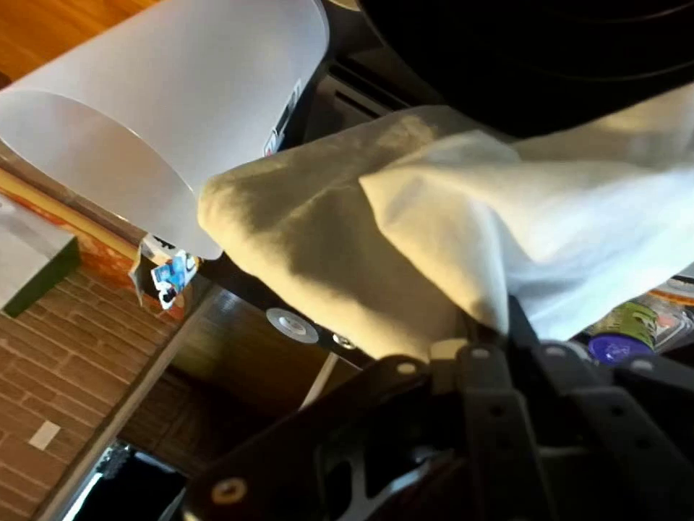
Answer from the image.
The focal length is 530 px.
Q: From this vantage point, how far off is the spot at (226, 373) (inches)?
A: Roughly 156.3 in.
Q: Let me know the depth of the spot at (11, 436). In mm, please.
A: Roughly 3208 mm.
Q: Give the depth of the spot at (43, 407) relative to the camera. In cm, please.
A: Roughly 327.9 cm.
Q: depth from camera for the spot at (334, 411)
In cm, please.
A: Roughly 10.5 cm.
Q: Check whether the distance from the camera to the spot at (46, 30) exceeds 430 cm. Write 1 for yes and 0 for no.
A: 0
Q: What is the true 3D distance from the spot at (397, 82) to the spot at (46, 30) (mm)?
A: Roughly 2284 mm.
